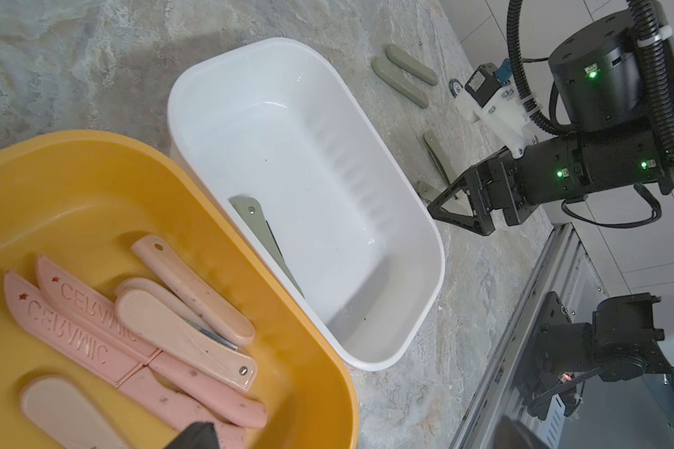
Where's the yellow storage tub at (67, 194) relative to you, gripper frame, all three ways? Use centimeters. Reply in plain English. About 17.2 centimetres to the left, 1.7 centimetres up and 12.7 centimetres forward.
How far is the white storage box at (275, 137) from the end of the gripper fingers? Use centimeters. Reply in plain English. Roughly 26.9 centimetres.
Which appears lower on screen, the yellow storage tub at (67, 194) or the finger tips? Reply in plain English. In the photo, the finger tips appear lower than the yellow storage tub at (67, 194).
